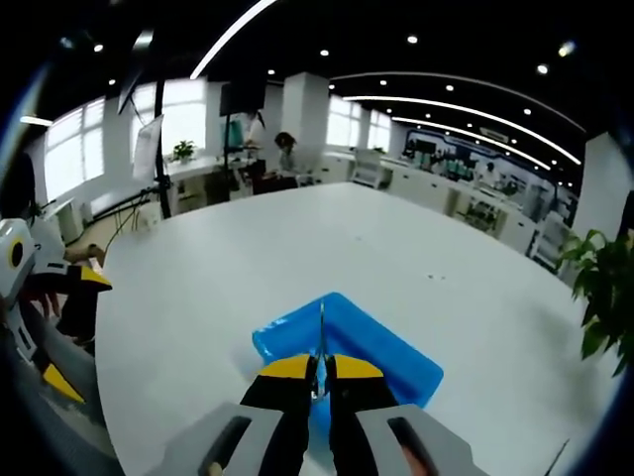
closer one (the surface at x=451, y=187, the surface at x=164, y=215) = surface at x=164, y=215
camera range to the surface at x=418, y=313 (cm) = 30.3
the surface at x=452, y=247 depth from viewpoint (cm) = 52.7
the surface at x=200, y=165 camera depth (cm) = 184.1
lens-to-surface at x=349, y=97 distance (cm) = 448.7
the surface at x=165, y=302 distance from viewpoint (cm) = 26.7
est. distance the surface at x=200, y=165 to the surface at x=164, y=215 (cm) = 156.5
